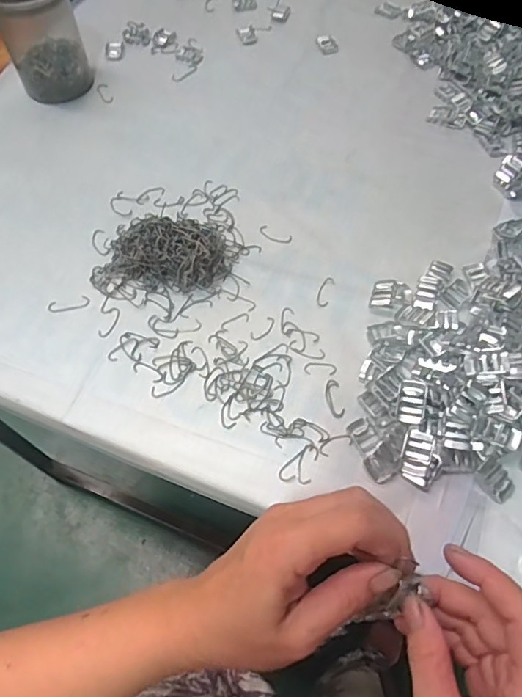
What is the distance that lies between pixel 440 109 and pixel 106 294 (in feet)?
1.665

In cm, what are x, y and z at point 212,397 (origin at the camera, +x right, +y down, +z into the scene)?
(-4.8, 4.8, 48.9)

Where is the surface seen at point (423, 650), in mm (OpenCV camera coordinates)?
(79, 146, 243)

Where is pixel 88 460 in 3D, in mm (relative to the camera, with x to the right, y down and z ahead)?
(-448, 290, 1300)

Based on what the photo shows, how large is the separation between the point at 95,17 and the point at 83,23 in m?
0.030

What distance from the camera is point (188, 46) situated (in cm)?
77.2

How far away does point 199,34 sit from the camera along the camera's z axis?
78.9 centimetres

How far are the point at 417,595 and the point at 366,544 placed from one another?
0.052 metres

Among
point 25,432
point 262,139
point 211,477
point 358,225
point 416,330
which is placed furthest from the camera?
point 25,432

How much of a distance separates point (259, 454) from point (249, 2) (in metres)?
0.760

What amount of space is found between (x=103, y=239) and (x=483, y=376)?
0.435m

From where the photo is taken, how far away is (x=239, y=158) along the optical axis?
2.127 feet

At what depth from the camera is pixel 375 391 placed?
1.543ft

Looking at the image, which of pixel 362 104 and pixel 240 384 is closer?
pixel 240 384

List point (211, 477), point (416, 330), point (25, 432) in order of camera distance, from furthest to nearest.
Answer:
point (25, 432) → point (416, 330) → point (211, 477)

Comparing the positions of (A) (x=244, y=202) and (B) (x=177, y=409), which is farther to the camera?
(A) (x=244, y=202)

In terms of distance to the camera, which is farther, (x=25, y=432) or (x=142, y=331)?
(x=25, y=432)

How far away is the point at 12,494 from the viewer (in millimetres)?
1249

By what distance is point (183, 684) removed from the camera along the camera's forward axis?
43.9cm

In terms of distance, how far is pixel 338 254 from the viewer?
0.573 meters

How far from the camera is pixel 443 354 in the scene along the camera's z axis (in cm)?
47.9

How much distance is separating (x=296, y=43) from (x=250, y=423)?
2.032ft

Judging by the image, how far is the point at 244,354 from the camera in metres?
0.510
